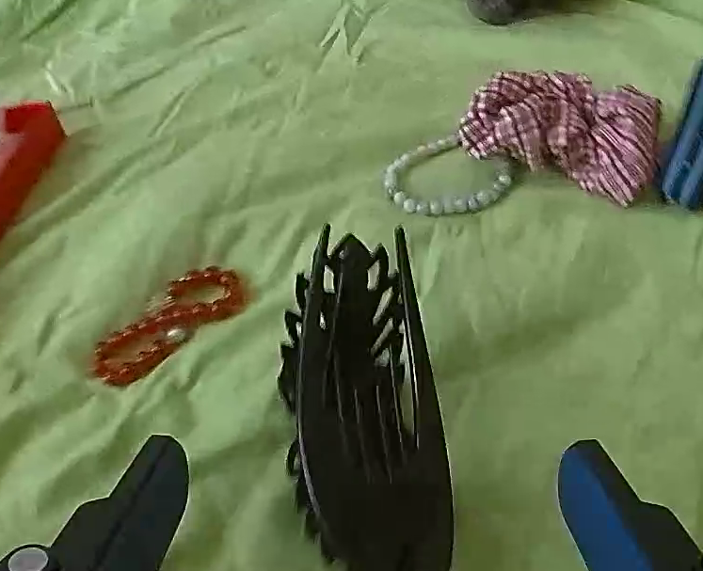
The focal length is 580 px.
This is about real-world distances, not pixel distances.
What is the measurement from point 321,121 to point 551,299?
0.155 m

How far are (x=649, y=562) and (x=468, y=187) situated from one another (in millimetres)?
200

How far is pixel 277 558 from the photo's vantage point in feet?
0.522

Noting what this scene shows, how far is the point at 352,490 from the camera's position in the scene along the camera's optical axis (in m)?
0.140

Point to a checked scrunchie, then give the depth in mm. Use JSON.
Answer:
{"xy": [561, 131], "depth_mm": 231}

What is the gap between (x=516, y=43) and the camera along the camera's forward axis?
323 millimetres

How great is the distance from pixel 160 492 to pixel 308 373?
0.060 metres

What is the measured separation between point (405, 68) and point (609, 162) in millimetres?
143

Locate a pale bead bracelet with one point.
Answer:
(448, 187)

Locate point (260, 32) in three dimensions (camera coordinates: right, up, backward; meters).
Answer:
(-0.066, 0.179, -0.379)

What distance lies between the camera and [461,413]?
0.602 feet

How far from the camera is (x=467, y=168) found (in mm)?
260

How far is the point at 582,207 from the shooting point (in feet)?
0.761

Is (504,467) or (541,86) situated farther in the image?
(541,86)

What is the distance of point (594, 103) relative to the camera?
0.796ft

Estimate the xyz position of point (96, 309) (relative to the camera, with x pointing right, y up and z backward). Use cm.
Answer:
(-11.0, -1.0, -23.3)

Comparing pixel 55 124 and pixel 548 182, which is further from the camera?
pixel 55 124

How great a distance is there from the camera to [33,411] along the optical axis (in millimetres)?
208
